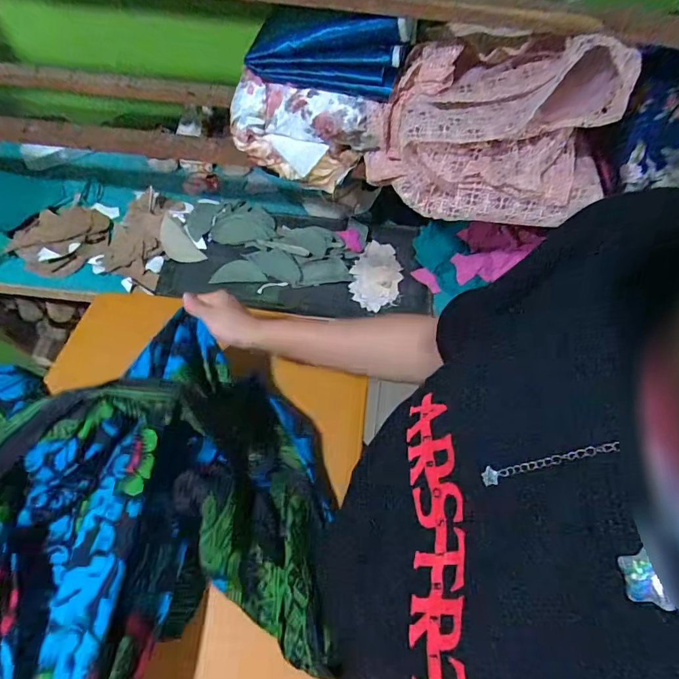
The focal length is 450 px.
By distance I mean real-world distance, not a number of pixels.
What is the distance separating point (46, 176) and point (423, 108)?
87.6cm

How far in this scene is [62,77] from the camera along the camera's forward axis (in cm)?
77.0

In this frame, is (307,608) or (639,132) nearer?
(307,608)

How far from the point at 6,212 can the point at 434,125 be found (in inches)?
34.58

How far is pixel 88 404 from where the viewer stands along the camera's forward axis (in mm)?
453

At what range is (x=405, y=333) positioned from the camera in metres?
0.483

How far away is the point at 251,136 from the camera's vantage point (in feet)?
2.074

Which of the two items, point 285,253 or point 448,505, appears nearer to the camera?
point 448,505

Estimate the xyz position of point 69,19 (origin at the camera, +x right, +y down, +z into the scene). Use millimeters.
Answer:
(-515, -610, 862)

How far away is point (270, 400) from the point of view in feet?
2.038

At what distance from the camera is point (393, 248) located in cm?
92.4

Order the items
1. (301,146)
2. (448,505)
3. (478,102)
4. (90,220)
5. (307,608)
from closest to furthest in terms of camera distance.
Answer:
(448,505), (307,608), (478,102), (301,146), (90,220)

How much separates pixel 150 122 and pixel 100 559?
96.3 cm

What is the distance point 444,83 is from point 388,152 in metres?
0.109

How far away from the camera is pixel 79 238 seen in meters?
0.907

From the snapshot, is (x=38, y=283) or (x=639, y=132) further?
(x=38, y=283)

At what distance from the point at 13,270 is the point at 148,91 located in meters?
0.428

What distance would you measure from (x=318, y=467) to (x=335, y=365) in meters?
0.146

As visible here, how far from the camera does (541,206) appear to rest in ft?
2.040

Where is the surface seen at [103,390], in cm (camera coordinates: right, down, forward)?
(-23.1, 5.0, 44.3)

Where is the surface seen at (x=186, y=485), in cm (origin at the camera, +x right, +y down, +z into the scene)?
(-17.2, 16.3, 50.7)

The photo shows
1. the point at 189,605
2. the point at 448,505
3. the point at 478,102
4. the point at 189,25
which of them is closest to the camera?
the point at 448,505

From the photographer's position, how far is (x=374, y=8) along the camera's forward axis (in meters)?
0.519
